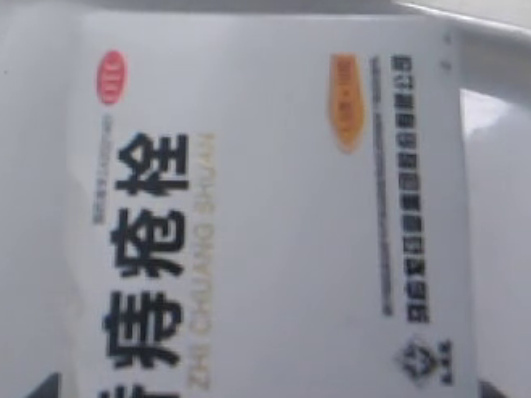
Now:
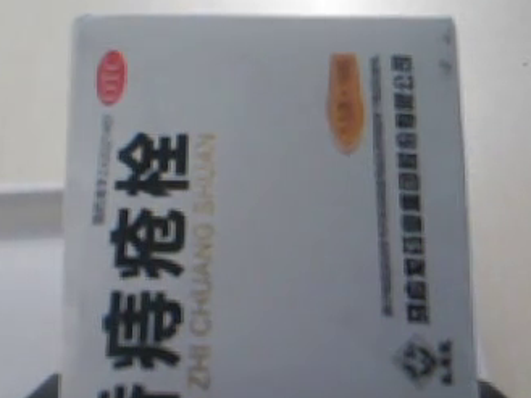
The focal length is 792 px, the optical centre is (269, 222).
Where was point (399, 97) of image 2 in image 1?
moved
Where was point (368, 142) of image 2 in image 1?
moved
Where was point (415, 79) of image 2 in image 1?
moved
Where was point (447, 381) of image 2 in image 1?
moved
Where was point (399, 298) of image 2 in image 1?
moved
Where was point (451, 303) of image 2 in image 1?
moved
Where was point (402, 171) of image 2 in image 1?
moved
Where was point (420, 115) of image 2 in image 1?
moved
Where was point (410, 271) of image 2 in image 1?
moved
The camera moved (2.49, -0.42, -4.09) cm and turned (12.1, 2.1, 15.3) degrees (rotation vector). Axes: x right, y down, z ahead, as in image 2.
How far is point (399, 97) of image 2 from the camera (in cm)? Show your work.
In image 1: it moved, so can't triangulate
Estimated depth ≈ 10.5 cm
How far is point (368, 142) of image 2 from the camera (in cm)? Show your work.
In image 1: it moved, so can't triangulate
Estimated depth ≈ 10.3 cm
